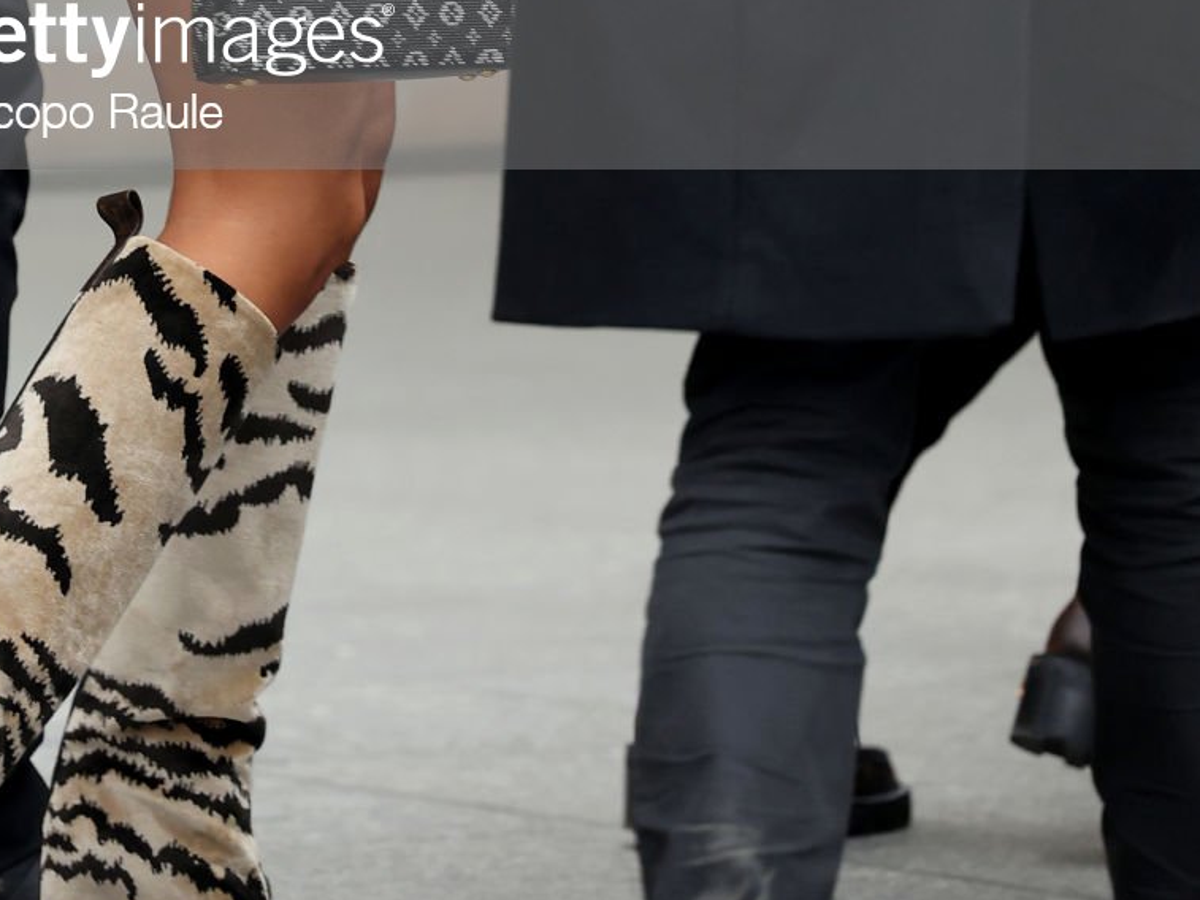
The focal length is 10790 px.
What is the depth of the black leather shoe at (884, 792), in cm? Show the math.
Edge pixels: (880, 747), (880, 836)
Actual size across the view ≈ 8.0 cm
Size in pixels = 836 - 747 = 89 px
Depth = focal length * actual size / size in pixels = 10790 * 8.0 / 89 = 969.9 cm
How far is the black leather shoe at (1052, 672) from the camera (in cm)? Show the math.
Edge pixels: (1076, 595), (1076, 769)
Actual size across the view ≈ 15.7 cm
Size in pixels = 769 - 595 = 174 px
Depth = focal length * actual size / size in pixels = 10790 * 15.7 / 174 = 973.6 cm
